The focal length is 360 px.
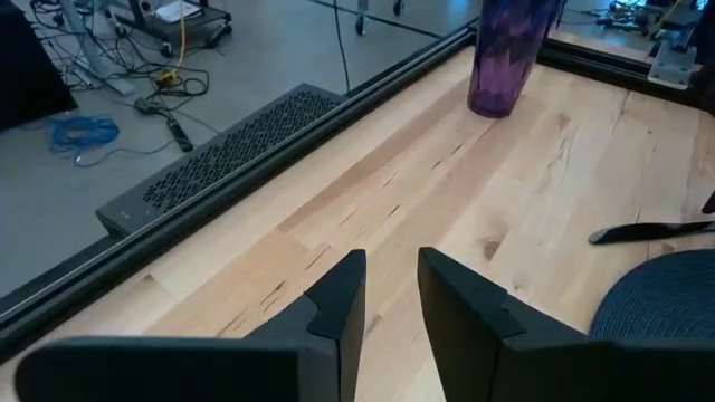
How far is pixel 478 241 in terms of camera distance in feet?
1.10

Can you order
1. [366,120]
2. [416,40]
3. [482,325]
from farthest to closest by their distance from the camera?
[416,40] → [366,120] → [482,325]

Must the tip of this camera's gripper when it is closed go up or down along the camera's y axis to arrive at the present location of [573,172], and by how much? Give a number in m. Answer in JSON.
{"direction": "up", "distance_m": 0.056}

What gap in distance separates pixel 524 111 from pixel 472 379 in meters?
0.51

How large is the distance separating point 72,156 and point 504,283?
205.1 cm

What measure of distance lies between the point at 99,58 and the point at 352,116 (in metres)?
2.45

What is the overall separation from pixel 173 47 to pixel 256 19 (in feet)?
2.67

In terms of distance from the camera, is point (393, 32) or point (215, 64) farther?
point (393, 32)

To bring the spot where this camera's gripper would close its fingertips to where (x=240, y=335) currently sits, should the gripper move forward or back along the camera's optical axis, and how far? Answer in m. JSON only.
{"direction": "forward", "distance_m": 0.157}

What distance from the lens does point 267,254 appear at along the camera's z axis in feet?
1.05

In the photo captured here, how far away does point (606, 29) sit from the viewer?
2.97 meters

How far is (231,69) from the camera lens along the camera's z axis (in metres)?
2.33

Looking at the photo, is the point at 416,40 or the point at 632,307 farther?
the point at 416,40

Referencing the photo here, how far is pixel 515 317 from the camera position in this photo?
64 mm

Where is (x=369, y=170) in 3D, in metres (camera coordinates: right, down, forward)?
(0.010, -0.039, 0.405)

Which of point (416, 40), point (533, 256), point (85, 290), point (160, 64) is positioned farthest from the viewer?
point (416, 40)

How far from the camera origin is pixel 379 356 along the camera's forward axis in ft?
0.85

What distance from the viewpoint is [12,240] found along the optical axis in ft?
4.42

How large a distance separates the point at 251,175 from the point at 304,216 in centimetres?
7.3

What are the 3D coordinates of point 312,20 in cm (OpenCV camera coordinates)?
(-40.0, -152.4, 297.8)

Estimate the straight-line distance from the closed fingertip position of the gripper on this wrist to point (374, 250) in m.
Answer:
0.22

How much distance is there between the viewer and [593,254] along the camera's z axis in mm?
328

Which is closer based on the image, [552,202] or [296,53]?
[552,202]

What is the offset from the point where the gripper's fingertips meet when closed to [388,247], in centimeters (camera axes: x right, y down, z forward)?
(1.5, 2.0, 22.0)

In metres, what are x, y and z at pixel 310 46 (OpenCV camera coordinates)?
(-0.367, -1.150, 2.616)

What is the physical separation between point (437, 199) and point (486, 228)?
0.188 ft

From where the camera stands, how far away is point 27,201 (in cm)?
148.5
